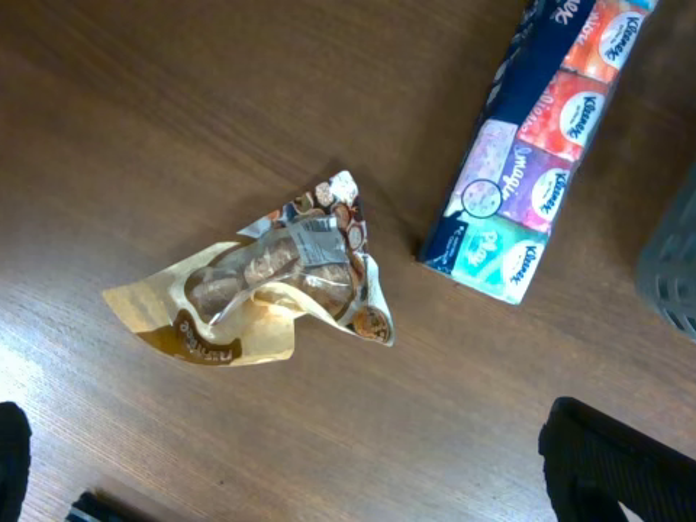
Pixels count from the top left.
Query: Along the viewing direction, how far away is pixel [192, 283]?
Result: 14.2 inches.
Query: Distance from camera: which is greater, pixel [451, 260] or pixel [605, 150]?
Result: Pixel [605, 150].
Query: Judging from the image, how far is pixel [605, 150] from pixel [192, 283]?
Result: 13.6 inches.
